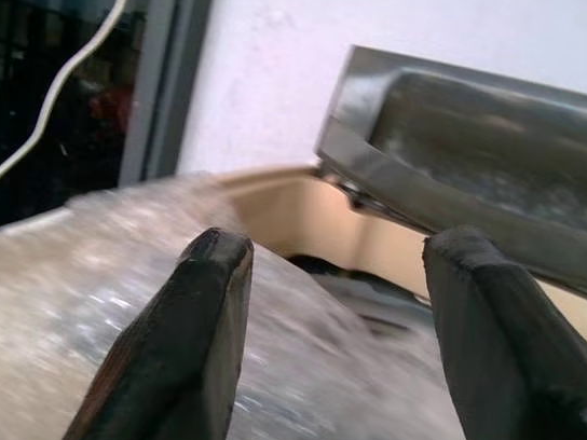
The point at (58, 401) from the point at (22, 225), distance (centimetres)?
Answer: Roughly 12 centimetres
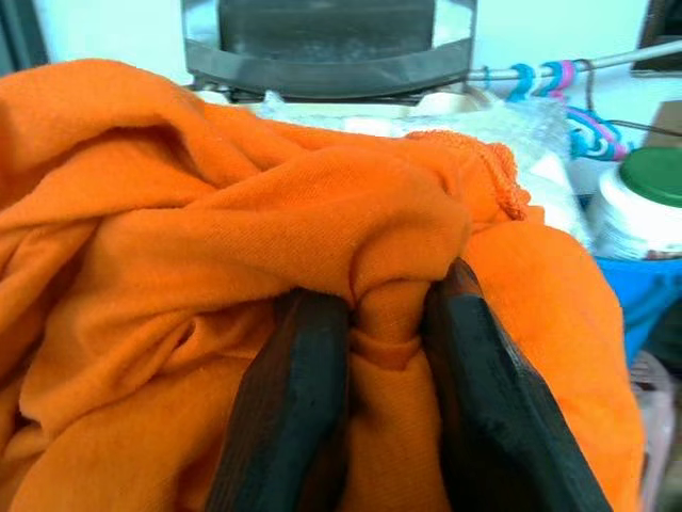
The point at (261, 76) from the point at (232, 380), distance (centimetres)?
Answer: Roughly 66 centimetres
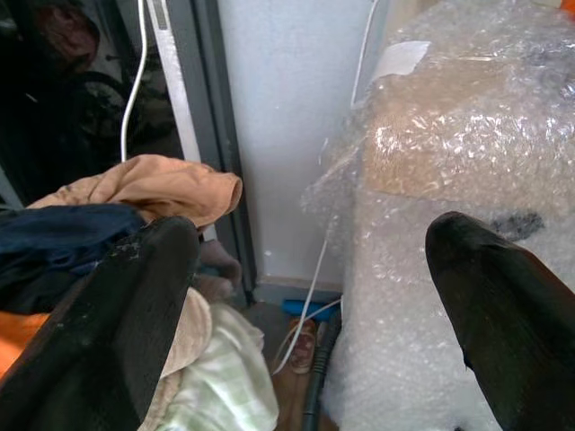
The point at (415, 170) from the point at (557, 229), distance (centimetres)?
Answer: Roughly 9 centimetres
